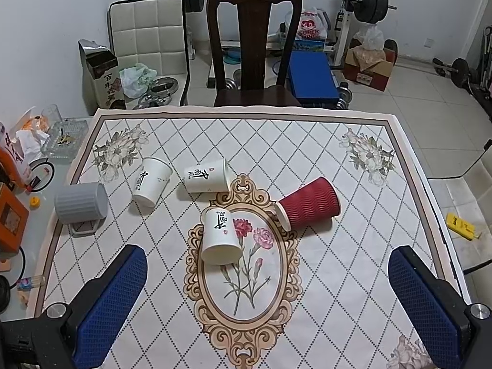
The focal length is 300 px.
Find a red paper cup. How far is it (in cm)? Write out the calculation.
Pixel: (315, 202)
Edge pixels: (278, 219), (335, 193)
Apparent size = sqrt((335 - 278)**2 + (219 - 193)**2) = 63 px
Actual size ~ 12.2 cm
Distance from the camera = focal length * actual size / apparent size = 300 * 12.2 / 63 = 58.1 cm
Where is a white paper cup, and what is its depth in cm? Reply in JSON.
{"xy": [220, 247], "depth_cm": 48.9}
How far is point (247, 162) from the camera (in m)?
0.701
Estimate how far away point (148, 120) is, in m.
0.775
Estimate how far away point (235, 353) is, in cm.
42.4
